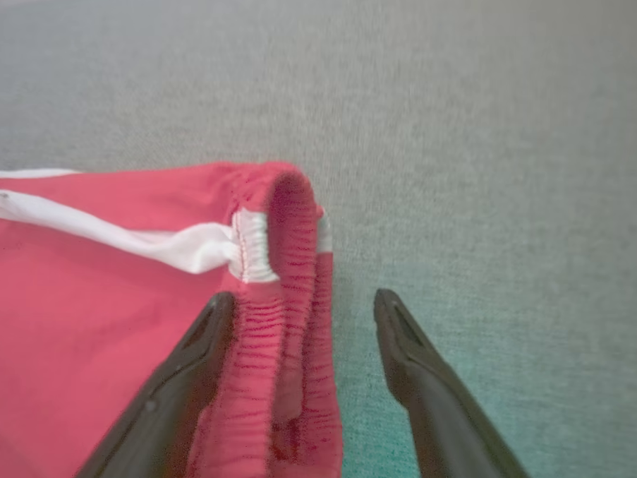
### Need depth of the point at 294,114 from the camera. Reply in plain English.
By my estimate, the point at 294,114 is 19.0cm from the camera.

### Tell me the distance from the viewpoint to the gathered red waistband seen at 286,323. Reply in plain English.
In camera coordinates, the gathered red waistband seen at 286,323 has a depth of 10.6cm.

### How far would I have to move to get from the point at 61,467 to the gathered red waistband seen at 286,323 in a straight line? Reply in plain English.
The vector from the point at 61,467 to the gathered red waistband seen at 286,323 has a length of 9.3cm.

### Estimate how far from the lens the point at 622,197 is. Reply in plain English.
The point at 622,197 appears at a camera distance of 15.6cm.

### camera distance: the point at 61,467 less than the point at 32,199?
yep

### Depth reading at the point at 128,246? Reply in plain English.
The distance between the lens and the point at 128,246 is 12.4cm.

